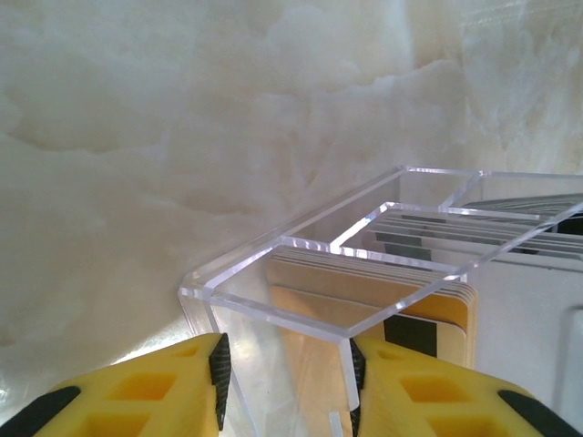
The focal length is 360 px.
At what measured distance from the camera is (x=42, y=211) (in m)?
0.07

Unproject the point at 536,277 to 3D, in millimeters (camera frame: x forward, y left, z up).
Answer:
(81, -57, -13)

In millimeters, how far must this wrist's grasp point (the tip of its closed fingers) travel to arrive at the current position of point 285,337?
33

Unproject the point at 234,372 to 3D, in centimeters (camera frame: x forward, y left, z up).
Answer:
(11.8, 1.7, -5.0)

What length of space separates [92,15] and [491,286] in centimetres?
10.6

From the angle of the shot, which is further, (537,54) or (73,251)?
(537,54)

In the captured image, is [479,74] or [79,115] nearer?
[79,115]

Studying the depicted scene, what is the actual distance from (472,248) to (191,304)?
7.7 cm

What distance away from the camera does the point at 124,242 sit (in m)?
0.09

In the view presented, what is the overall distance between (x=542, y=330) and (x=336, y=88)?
0.09 metres

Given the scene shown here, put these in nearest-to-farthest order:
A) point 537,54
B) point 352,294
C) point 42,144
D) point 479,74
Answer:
point 42,144 → point 352,294 → point 479,74 → point 537,54

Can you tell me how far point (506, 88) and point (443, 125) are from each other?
54 mm

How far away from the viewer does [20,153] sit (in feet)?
0.23

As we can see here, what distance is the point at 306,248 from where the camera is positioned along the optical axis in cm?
11.1

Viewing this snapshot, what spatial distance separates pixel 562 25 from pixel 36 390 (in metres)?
0.28

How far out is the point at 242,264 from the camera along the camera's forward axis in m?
0.11

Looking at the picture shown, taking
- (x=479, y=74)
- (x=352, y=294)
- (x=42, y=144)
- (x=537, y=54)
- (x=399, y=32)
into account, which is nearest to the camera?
(x=42, y=144)

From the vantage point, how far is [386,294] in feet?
0.28

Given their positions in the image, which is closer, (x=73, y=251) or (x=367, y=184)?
(x=73, y=251)

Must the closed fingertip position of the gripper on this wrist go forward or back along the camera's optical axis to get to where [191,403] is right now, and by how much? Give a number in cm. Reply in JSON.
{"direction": "back", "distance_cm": 3.1}

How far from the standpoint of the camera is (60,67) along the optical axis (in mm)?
71

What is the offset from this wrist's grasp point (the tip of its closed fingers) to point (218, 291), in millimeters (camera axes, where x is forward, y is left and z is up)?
(12, 21, 14)

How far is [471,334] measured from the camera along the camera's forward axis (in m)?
0.08

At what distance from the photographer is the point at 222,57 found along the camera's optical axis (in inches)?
3.51

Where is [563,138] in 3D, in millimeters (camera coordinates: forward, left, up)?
(232, -182, 54)

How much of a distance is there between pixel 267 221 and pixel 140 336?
0.156ft

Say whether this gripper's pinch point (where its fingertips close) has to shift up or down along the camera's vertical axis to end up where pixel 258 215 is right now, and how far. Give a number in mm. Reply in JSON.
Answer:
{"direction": "up", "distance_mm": 36}
